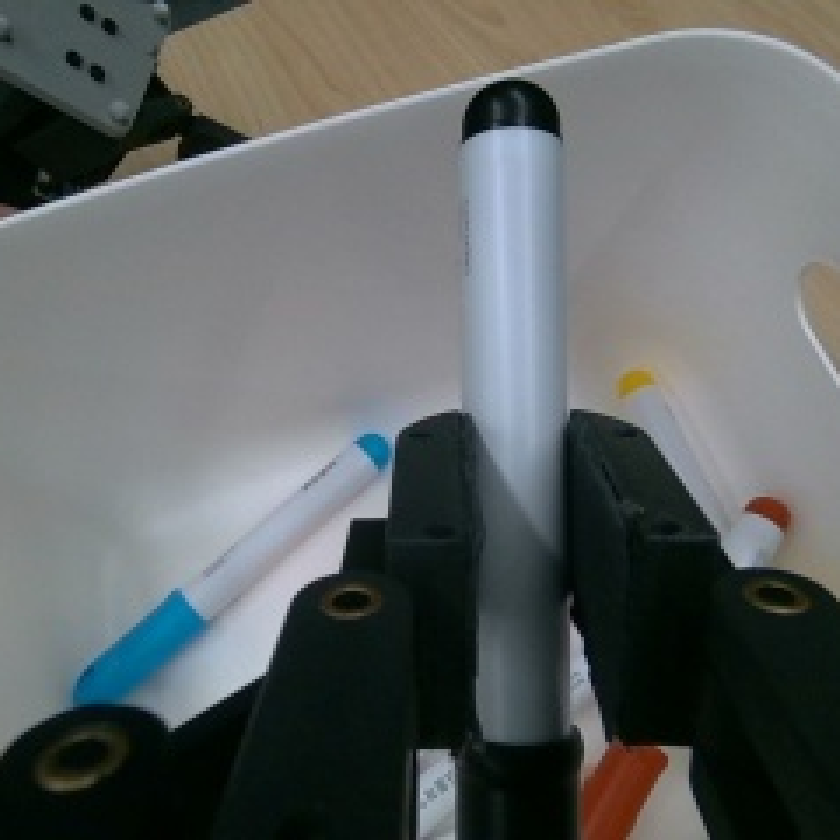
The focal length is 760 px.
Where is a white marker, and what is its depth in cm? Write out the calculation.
Pixel: (516, 404)
Edges: (511, 82), (518, 743)
Size in the image = √((518 − 511)² + (743 − 82)²) = 661 px
Physical size ≈ 8.8 cm
Depth = focal length × physical size ÷ size in the image = 760 × 8.8 ÷ 661 = 10.1 cm
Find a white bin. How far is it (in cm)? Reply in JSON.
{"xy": [26, 411], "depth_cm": 22.1}
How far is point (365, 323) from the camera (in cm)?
24.7
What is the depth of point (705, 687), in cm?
7.6
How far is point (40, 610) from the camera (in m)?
0.25
